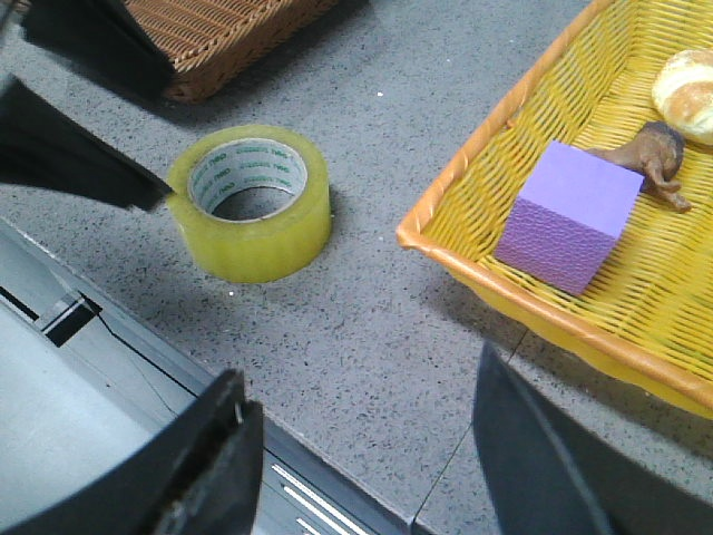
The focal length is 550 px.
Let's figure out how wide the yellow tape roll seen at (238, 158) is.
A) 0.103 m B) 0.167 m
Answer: A
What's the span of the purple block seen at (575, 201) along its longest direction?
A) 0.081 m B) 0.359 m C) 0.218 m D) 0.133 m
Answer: A
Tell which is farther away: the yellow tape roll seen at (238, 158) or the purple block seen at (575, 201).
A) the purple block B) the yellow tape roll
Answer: B
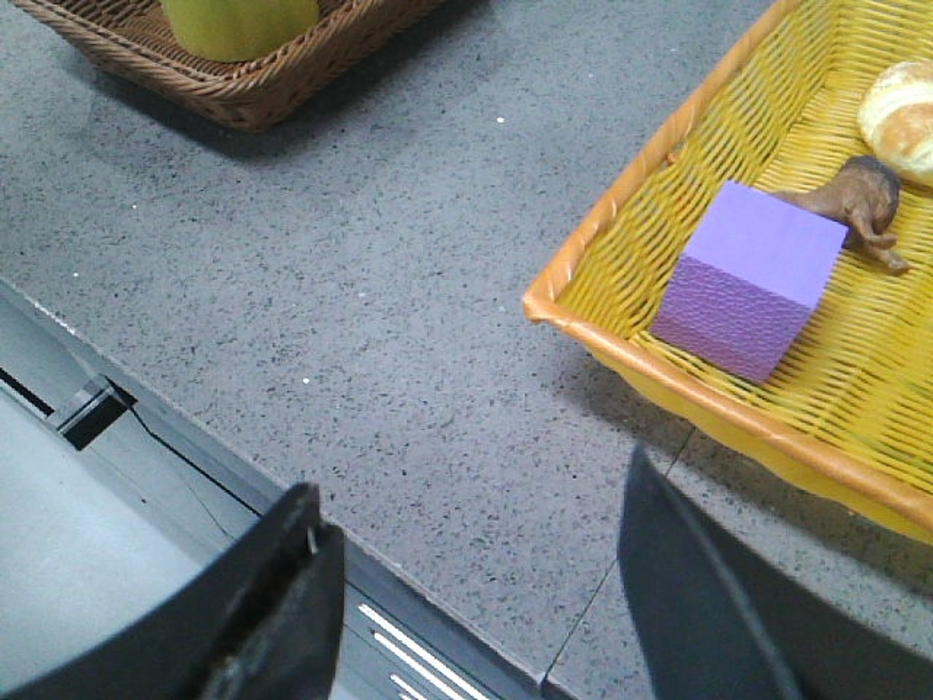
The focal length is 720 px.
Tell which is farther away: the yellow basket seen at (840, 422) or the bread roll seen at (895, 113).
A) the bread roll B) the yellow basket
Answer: A
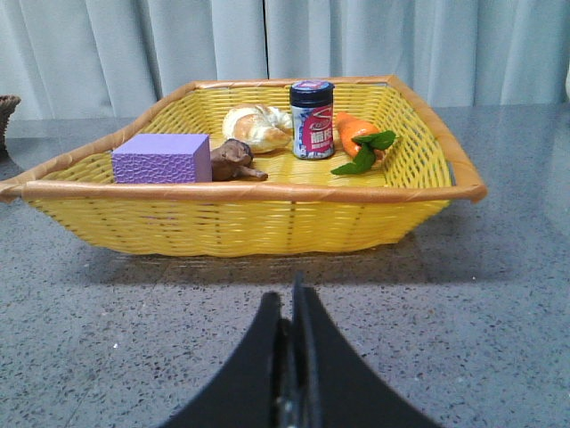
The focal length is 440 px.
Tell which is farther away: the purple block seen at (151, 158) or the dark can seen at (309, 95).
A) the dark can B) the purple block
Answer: A
